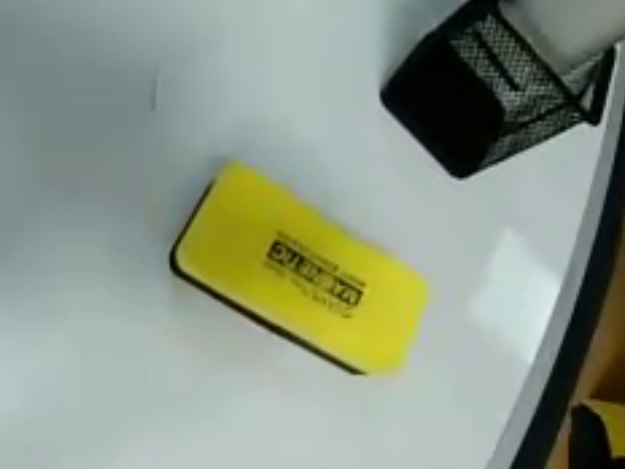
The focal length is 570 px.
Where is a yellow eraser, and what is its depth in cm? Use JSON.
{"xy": [254, 246], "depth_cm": 22.2}
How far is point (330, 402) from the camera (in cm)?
24.1
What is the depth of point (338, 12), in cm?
32.0
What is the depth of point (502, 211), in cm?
31.7
